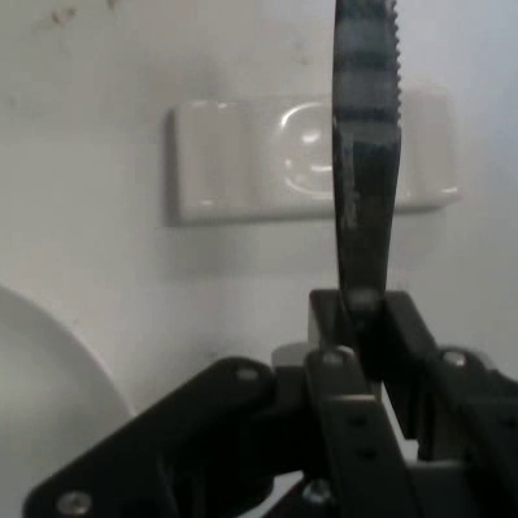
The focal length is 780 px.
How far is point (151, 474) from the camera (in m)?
0.108
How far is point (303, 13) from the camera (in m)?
0.288
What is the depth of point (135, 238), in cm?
27.7
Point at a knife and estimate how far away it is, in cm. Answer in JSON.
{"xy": [366, 57], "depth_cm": 17.0}
